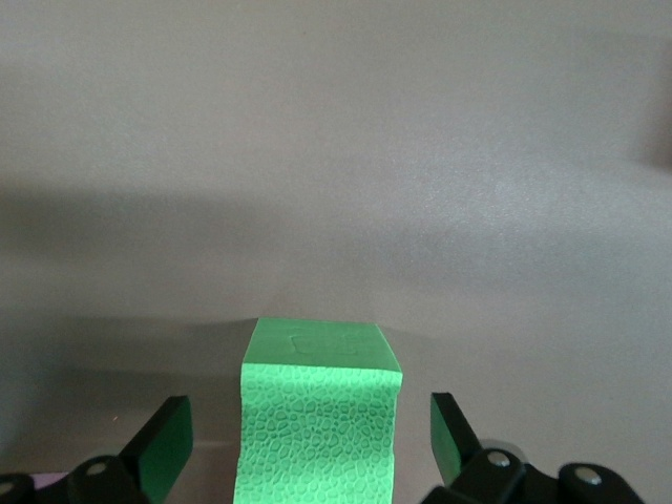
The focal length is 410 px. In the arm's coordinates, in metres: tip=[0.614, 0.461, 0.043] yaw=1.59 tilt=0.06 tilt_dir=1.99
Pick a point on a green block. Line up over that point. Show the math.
Green block: at (320, 382)
Where the gripper would land: (311, 401)
Error right in the image ≈ 0.004 m
Error up in the image ≈ 0.016 m
Image right, in the arm's axes = (cos(yaw), sin(yaw)) = (cos(1.59), sin(1.59)) = (-0.019, 1.000)
Image up, in the arm's axes = (-sin(yaw), cos(yaw)) = (-1.000, -0.019)
Move = error right · image right + error up · image up = 0.004 · (-0.019, 1.000) + 0.016 · (-1.000, -0.019) = (-0.016, 0.004) m
Target = tip + move = (0.614, 0.461) + (-0.016, 0.004) = (0.598, 0.465) m
Length of the move = √((-0.016)² + 0.004²) = 0.016 m
Lined up to begin with (within 0.02 m)? 0.016 < 0.02, so yes
